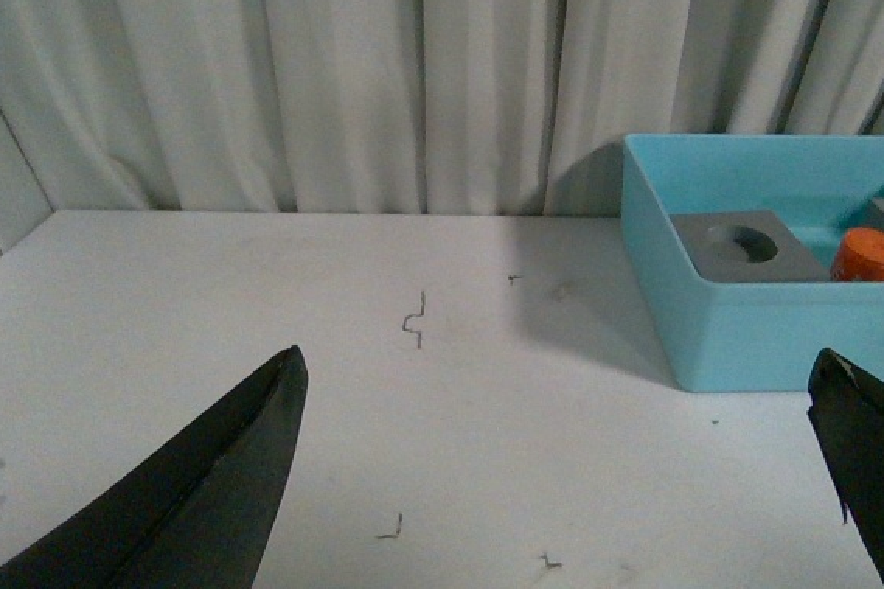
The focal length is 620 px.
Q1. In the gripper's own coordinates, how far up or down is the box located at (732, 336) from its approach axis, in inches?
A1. down: 7.8 in

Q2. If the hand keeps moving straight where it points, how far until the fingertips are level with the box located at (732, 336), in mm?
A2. 239 mm

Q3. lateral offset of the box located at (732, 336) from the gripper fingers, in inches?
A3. right: 6.0 in

